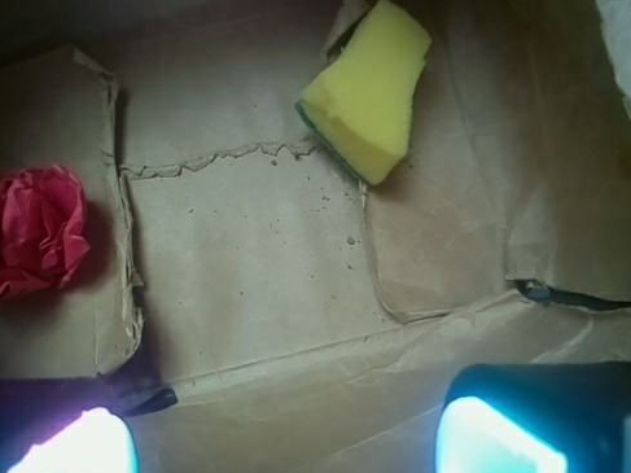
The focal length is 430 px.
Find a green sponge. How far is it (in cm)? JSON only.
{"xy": [368, 86], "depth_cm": 16.0}
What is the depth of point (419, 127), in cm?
19.3
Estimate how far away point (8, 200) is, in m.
0.15
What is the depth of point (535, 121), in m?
0.17
